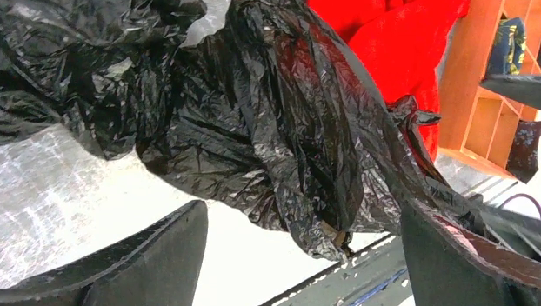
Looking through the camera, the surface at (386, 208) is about 16.3 centimeters away.
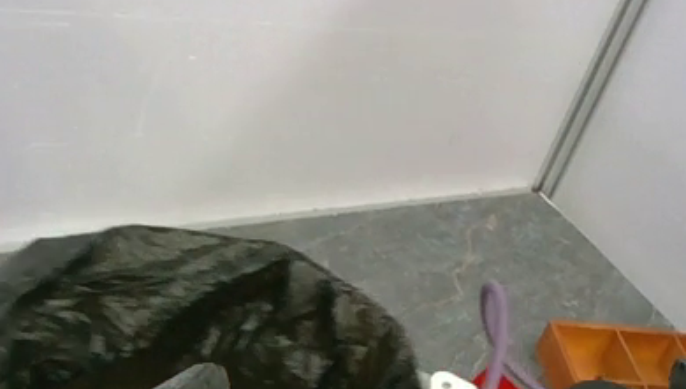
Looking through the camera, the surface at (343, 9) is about 84.7 centimeters away.
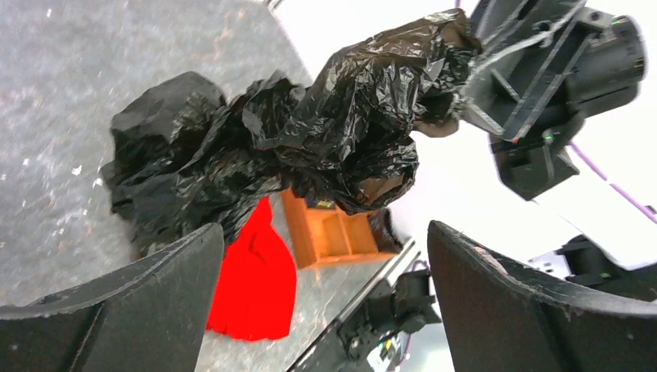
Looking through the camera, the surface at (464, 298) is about 10.8 centimeters away.
